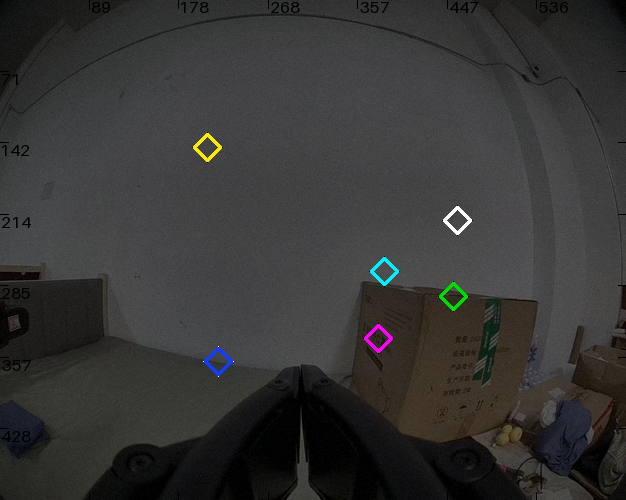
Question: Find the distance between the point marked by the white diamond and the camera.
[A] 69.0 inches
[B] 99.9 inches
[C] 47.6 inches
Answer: [C]

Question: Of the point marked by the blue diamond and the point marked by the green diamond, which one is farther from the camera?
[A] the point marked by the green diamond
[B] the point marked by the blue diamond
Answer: [B]

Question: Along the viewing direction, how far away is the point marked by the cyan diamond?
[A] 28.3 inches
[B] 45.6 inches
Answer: [B]

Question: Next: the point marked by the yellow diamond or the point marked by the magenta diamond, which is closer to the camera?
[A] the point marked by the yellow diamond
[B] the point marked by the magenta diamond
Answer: [B]

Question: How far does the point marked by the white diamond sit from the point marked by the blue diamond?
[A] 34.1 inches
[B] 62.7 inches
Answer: [B]

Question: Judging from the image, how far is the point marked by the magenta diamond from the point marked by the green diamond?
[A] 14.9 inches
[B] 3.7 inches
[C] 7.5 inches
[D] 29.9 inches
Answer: [A]

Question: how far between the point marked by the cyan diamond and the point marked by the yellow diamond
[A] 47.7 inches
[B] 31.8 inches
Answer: [A]

